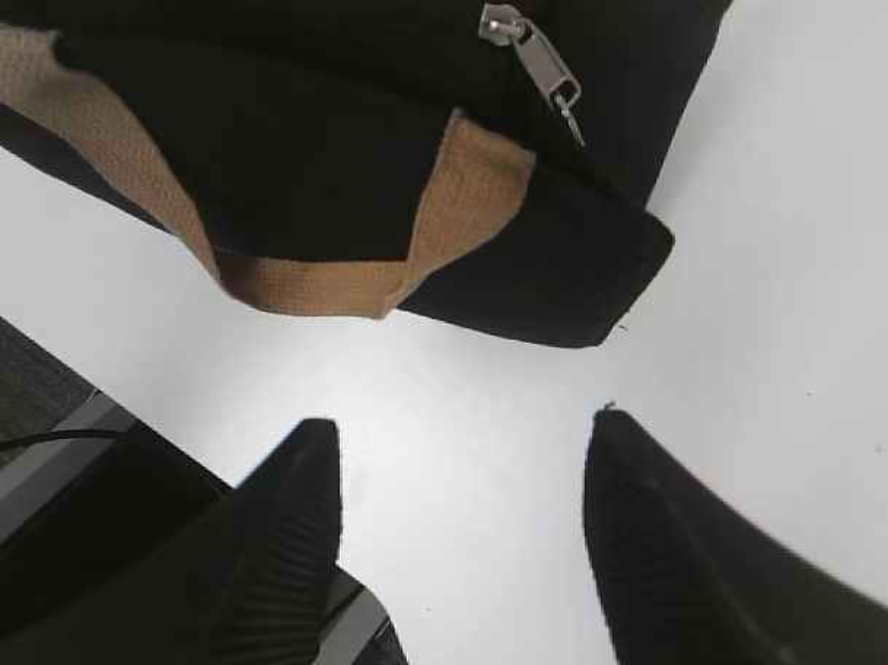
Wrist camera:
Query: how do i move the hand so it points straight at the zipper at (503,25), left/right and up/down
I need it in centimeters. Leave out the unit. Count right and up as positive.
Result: 1, 7
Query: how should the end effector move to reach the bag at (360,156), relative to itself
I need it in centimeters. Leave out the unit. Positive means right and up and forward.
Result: -2, 4, 8
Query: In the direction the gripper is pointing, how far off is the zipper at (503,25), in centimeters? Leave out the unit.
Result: 5
